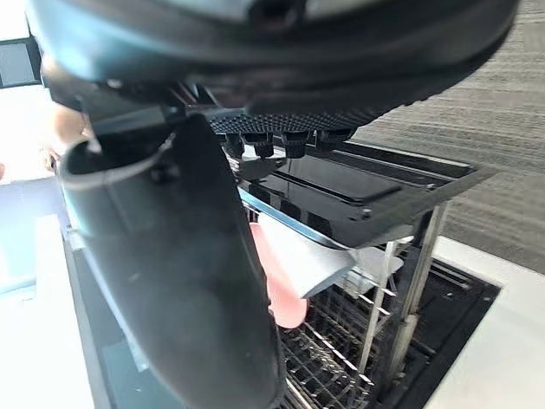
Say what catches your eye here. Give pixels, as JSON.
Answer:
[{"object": "door", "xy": [343, 182]}, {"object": "cup", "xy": [301, 259]}]

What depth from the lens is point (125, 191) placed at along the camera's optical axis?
1.77 inches

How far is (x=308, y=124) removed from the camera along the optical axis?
7.2 cm

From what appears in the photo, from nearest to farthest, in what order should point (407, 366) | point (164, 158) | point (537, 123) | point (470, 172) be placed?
point (164, 158) < point (470, 172) < point (407, 366) < point (537, 123)

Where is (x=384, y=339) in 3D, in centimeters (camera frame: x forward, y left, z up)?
(26.8, -11.6, -14.0)

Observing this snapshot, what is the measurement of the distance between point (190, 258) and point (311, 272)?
0.243 m

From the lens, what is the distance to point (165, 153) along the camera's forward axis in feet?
0.158

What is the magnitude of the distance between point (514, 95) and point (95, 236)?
26.51 inches

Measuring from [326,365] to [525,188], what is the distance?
502 millimetres

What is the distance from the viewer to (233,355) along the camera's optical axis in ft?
0.201

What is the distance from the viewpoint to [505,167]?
0.504 m

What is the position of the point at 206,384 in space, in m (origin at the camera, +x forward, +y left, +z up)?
(0.062, 0.016, -0.043)

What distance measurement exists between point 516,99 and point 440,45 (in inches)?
24.63

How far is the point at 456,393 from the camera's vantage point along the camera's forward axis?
0.286 meters

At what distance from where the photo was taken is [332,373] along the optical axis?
0.328 meters

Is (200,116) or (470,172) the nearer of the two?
(200,116)

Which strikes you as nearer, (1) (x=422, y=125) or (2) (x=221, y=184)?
(2) (x=221, y=184)

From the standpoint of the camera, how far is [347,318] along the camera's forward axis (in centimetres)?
39.2
